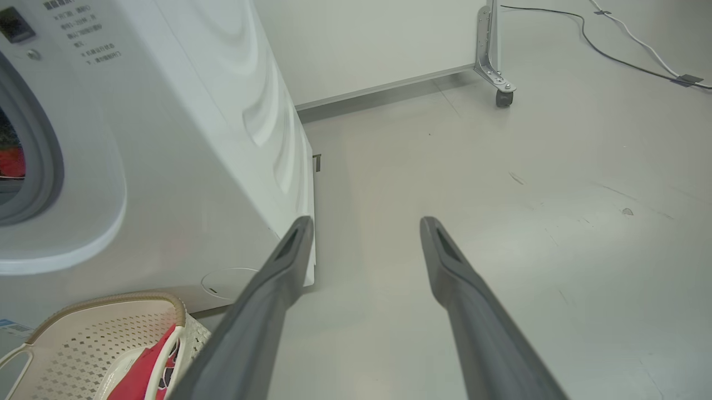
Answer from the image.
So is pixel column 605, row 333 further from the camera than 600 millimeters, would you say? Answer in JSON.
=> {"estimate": false}
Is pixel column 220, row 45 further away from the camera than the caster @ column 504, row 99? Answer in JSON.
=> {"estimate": false}
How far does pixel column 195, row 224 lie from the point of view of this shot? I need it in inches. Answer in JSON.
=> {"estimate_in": 13.4}
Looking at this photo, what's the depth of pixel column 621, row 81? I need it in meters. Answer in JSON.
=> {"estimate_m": 0.760}
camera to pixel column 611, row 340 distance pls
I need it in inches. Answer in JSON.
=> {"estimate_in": 14.2}
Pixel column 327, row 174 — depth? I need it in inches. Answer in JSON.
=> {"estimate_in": 29.0}
